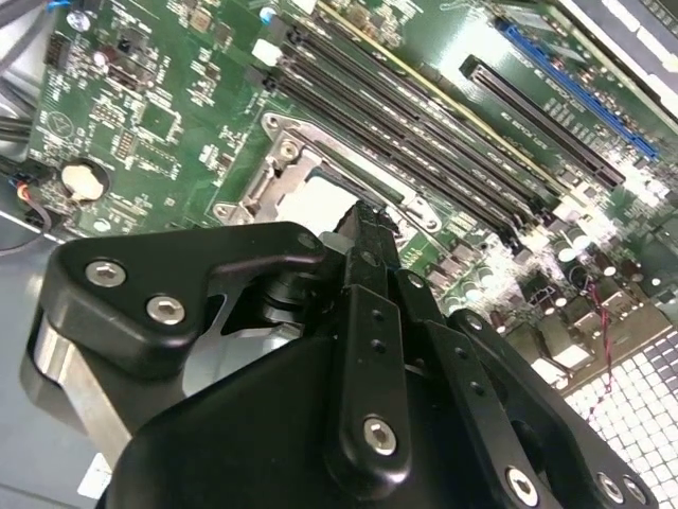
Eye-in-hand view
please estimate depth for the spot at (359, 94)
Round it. 18 cm.
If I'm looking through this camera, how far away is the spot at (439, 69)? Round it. 18 cm.
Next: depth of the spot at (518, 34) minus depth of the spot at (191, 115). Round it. -4 cm.
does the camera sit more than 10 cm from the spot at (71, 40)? Yes.
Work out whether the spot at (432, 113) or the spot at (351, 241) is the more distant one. The spot at (432, 113).
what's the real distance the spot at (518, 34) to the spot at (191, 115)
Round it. 14 cm.
